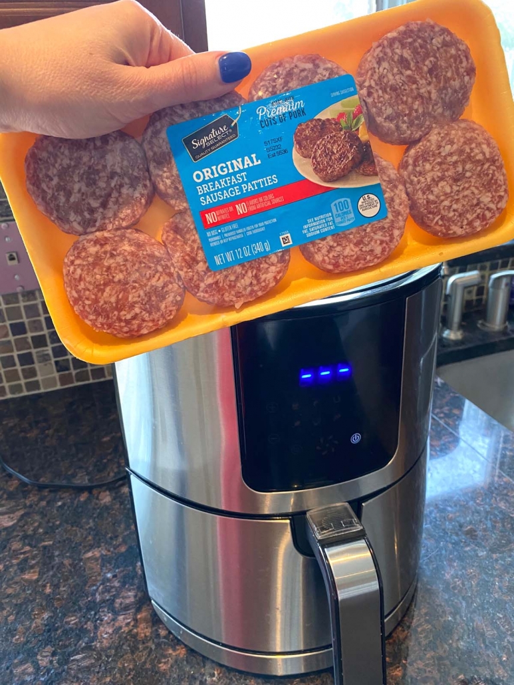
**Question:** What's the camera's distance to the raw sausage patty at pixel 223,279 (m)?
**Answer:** roughly 0.467 m

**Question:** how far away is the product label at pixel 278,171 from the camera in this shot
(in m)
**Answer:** roughly 0.462 m

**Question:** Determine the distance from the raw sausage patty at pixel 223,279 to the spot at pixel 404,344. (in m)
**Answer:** roughly 0.151 m

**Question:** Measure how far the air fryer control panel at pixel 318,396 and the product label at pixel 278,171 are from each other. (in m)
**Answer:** roughly 0.163 m

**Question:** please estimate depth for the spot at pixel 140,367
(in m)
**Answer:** roughly 0.522 m

